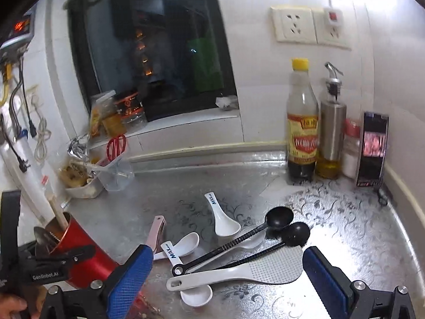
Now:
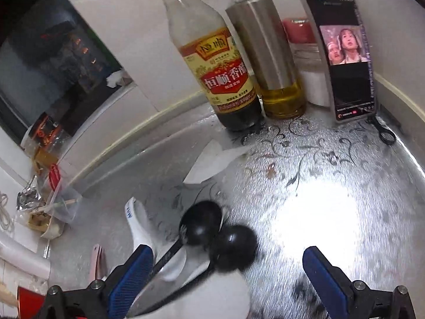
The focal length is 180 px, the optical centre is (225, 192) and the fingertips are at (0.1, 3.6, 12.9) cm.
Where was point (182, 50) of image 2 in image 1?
[292, 116]
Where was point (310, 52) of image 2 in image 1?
[354, 143]
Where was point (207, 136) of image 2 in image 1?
[275, 173]
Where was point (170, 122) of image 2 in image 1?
[249, 154]
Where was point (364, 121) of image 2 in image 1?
[371, 190]
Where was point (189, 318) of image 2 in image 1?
[261, 273]
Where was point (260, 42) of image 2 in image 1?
[330, 129]
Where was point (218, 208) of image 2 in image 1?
[291, 212]
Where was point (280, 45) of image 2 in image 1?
[340, 134]
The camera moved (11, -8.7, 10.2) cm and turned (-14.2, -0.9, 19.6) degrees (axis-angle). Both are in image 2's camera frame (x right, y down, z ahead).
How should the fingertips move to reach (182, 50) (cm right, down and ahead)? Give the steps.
Match in image 1: (292, 116)
Lens distortion: too large to triangulate
Estimated depth ≈ 14.9 cm
Right of the camera ≈ -4.8 cm
Down from the camera ≈ -15.7 cm
From the fingertips = (right, down, depth) − fingertips = (-4.8, -15.7, 14.9) − (0.1, 3.6, 12.9) = (-4.9, -19.3, 2.0) cm
Between the fingers? no
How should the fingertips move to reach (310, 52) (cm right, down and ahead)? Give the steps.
Match in image 1: (354, 143)
Lens distortion: too large to triangulate
Estimated depth ≈ 14.6 cm
Right of the camera ≈ 10.1 cm
Down from the camera ≈ -16.6 cm
From the fingertips = (right, down, depth) − fingertips = (10.1, -16.6, 14.6) − (0.1, 3.6, 12.9) = (10.0, -20.2, 1.7) cm
Between the fingers? no
